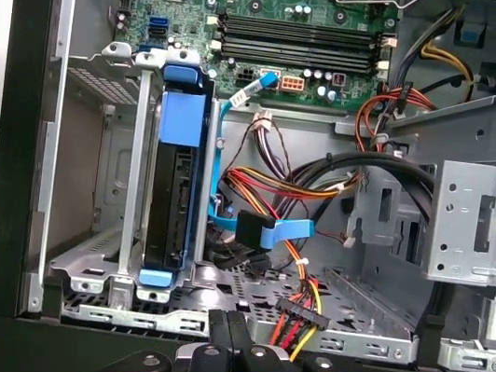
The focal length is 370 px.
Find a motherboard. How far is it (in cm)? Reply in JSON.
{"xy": [257, 14], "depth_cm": 32.4}
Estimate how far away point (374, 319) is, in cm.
22.5
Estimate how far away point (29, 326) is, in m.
0.177
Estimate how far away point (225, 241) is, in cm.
28.4
